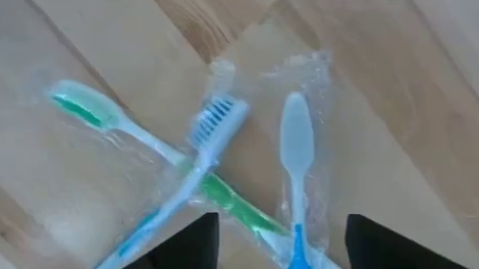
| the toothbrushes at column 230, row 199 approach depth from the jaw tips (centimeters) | 5.3 |
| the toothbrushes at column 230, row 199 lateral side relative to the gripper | left |
